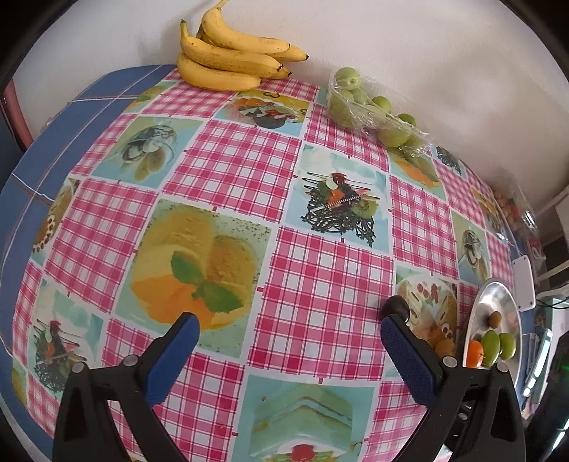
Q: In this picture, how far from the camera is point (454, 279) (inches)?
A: Around 8.9 in.
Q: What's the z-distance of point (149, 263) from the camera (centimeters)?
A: Somewhere near 16.0 cm.
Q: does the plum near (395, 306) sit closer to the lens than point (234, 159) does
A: yes
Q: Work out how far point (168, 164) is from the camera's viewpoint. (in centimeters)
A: 19.8 cm, roughly.
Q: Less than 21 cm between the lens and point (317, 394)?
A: yes
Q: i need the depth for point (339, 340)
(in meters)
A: Approximately 0.172 m.
